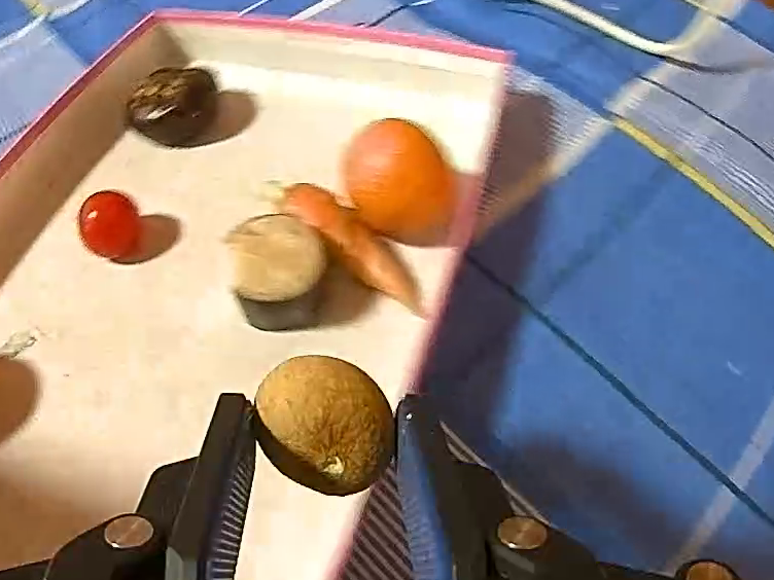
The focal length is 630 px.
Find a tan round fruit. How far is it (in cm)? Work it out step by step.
Pixel: (325, 426)
Edges: (324, 356), (324, 494)
Size in pixels = 494 - 356 = 138 px
Physical size ≈ 2.6 cm
Depth = focal length * physical size / size in pixels = 630 * 2.6 / 138 = 11.9 cm
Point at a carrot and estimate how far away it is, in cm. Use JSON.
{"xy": [358, 239], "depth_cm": 20.6}
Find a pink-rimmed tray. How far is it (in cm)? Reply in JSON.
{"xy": [464, 233], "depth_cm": 18.6}
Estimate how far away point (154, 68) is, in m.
0.304
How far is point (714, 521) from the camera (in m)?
0.150
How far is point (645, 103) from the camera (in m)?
0.264
